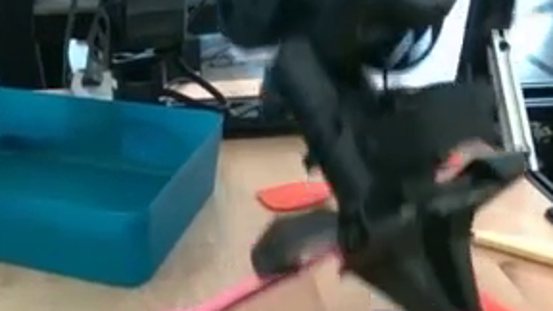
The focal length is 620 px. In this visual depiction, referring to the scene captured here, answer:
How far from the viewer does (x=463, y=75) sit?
70.7cm

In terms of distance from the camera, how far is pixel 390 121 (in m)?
0.337

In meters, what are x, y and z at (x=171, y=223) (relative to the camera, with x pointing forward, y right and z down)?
(0.468, -0.081, 0.052)

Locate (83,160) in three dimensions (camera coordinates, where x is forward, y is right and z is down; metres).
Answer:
(0.609, -0.193, 0.005)

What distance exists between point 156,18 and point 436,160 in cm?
36.5

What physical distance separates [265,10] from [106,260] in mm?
200

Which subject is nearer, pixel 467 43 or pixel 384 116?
pixel 384 116

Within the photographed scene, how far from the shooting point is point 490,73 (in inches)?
27.04

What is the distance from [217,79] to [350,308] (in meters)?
0.422

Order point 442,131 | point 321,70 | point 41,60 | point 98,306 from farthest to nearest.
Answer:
1. point 41,60
2. point 98,306
3. point 321,70
4. point 442,131

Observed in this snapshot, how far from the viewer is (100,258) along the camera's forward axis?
16.79 inches

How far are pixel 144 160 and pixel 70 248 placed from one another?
175 mm

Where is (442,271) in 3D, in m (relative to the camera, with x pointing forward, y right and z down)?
(0.359, 0.094, 0.067)

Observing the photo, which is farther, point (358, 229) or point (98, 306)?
point (98, 306)

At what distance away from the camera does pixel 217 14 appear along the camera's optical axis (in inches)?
16.41

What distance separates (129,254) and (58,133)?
0.767 ft

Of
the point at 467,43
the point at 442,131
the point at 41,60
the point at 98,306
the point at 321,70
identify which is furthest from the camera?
the point at 41,60

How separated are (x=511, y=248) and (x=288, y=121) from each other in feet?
0.917

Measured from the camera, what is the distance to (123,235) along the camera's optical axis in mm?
414

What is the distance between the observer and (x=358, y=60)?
35.6 centimetres

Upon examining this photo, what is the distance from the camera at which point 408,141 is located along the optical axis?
1.088ft

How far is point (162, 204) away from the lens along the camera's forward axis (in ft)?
1.439

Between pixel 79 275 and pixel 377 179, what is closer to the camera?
pixel 377 179
